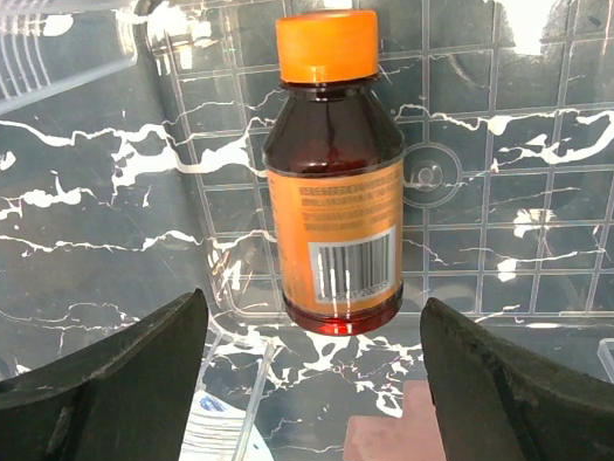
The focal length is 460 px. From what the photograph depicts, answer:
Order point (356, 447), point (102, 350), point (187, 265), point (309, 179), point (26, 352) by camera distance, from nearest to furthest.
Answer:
point (102, 350), point (309, 179), point (356, 447), point (187, 265), point (26, 352)

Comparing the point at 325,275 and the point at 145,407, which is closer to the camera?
the point at 145,407

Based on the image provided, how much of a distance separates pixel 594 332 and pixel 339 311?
0.399 feet

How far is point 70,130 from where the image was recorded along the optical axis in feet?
0.616

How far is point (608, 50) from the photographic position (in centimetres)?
14.3

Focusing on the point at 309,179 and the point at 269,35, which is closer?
the point at 309,179

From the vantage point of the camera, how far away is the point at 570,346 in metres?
0.198

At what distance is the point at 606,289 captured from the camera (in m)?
0.182

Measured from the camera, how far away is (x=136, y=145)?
7.33 inches

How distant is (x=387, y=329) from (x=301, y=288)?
75 millimetres

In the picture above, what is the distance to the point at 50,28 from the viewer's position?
169 mm

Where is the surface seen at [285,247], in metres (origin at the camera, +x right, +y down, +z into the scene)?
(-0.007, 0.006, 0.149)

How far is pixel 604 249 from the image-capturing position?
17.4cm

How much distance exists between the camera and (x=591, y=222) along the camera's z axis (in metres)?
0.170

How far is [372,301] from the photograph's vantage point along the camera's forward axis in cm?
15.1

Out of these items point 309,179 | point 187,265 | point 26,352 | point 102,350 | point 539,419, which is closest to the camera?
point 539,419

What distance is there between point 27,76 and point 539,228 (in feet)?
0.677

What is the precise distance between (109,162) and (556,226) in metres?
0.180

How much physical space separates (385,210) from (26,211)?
168mm

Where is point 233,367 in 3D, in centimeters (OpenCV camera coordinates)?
(-3.8, 7.2, 23.8)

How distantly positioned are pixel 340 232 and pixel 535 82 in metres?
0.083

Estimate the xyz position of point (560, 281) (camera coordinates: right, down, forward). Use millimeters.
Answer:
(104, 21, 183)

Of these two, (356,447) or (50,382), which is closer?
(50,382)
